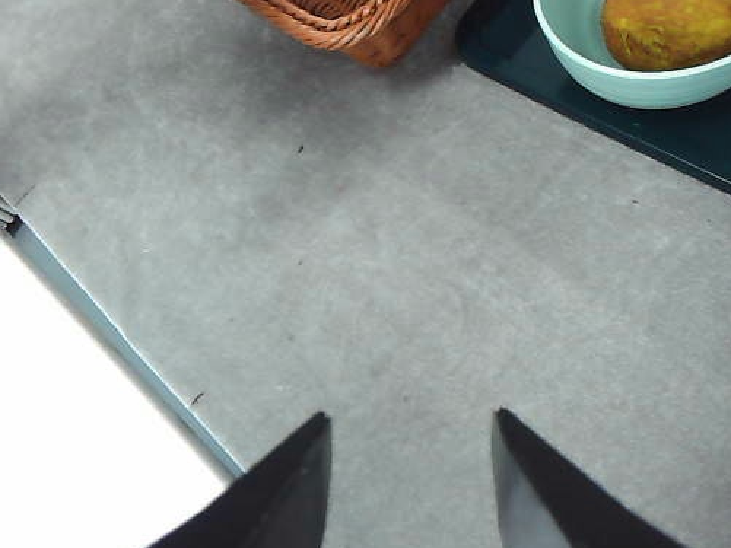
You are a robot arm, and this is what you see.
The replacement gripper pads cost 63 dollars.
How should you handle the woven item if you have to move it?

Grip the rim gently

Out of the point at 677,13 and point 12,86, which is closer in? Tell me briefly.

The point at 677,13 sits closer.

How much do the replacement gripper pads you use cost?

The replacement gripper pads cost 63 dollars.

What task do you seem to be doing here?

Possibly moving food between containers

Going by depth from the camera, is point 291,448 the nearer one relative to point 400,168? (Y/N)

Y

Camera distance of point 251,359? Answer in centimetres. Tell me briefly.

Estimated at 36.1 centimetres.

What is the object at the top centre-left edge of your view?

A brown woven basket

